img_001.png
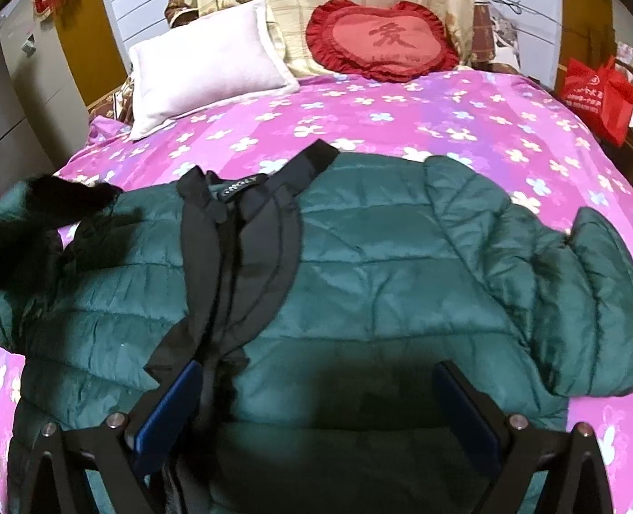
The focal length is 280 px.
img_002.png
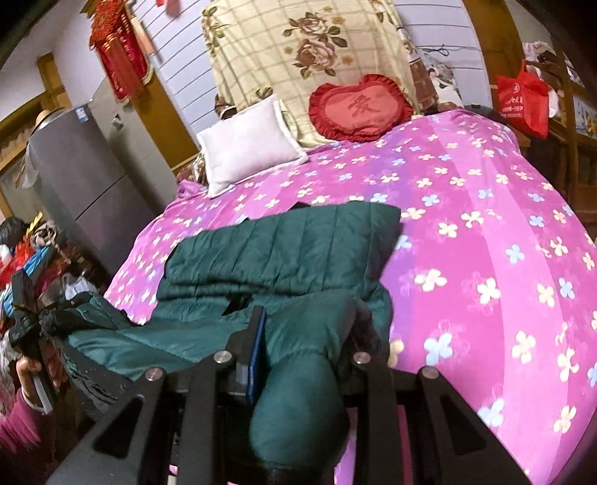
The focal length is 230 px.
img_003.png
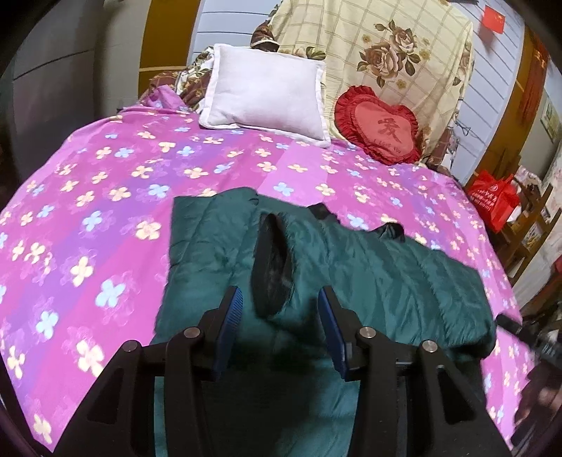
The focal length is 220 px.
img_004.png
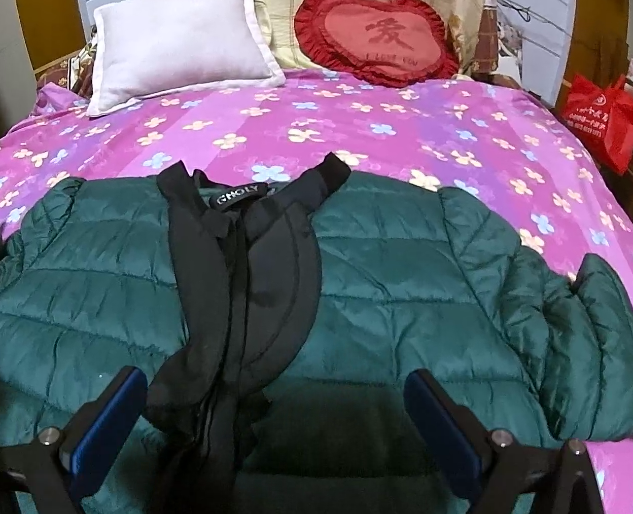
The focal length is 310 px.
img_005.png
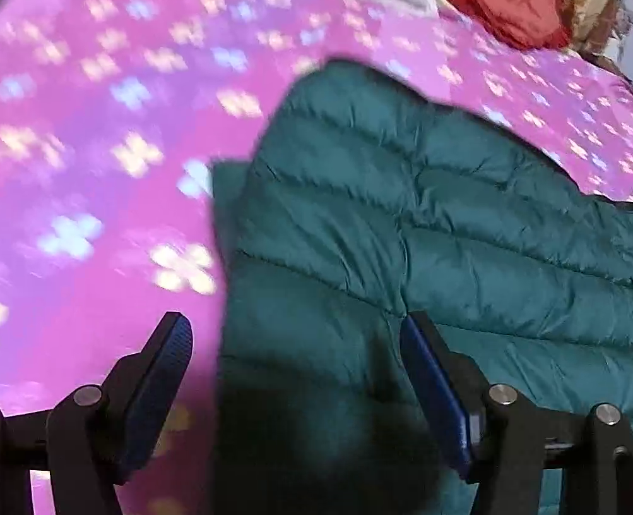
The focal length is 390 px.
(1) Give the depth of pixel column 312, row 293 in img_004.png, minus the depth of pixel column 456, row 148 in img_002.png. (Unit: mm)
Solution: -274 mm
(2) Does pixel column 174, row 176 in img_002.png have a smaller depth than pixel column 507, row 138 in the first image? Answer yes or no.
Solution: no
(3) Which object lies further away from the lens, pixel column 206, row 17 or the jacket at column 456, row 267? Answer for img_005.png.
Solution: pixel column 206, row 17
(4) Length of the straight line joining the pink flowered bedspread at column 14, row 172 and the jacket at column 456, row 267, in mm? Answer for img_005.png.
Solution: 316 mm
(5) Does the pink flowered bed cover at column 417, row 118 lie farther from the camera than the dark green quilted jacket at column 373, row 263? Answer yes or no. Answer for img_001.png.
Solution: yes
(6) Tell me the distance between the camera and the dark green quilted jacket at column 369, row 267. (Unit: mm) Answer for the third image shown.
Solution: 192 mm
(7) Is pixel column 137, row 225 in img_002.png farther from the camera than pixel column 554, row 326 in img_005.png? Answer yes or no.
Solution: yes
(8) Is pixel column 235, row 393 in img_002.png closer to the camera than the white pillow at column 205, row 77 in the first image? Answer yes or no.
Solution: yes
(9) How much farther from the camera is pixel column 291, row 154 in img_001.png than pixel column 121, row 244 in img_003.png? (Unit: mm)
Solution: 101 mm
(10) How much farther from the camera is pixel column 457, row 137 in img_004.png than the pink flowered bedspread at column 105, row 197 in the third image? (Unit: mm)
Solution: 161 mm
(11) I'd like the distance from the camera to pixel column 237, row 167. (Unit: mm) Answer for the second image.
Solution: 829 mm
